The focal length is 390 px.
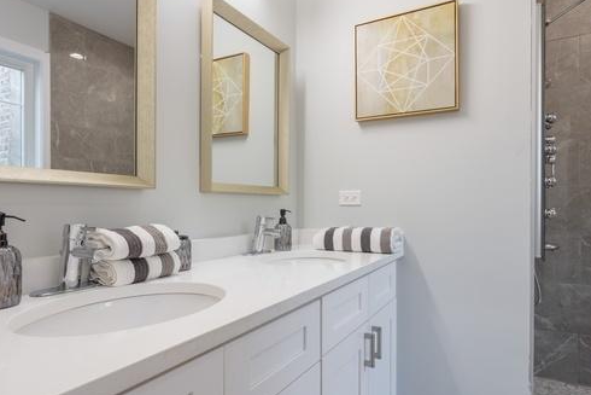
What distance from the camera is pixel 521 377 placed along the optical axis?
4.75 feet

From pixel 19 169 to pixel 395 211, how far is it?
53.0 inches

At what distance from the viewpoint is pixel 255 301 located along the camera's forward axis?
0.78m

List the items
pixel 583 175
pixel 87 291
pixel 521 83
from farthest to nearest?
1. pixel 583 175
2. pixel 521 83
3. pixel 87 291

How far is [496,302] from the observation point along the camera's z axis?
59.0 inches

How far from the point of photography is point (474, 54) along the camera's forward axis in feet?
5.11

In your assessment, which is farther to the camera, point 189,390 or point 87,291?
point 87,291

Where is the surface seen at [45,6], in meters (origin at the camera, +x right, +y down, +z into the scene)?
(-0.61, -0.46, 0.96)

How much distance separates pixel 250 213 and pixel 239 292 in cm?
81

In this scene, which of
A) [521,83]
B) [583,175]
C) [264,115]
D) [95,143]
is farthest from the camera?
[583,175]

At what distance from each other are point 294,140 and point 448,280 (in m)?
0.96

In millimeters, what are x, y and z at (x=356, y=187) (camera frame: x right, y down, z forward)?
(284, -44, 1799)

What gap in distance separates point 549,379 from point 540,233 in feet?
3.89

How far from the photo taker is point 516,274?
146 cm

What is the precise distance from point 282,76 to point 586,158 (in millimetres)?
1736

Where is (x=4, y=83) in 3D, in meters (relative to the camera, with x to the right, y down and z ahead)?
(-0.64, -0.25, 0.87)

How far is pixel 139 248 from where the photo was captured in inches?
38.4

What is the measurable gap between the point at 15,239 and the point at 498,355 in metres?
1.64

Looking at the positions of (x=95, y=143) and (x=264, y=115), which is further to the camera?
(x=264, y=115)

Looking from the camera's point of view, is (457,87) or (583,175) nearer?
(457,87)

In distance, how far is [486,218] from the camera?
1.52 m

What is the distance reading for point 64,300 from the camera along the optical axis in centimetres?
82

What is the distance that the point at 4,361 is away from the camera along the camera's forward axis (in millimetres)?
492
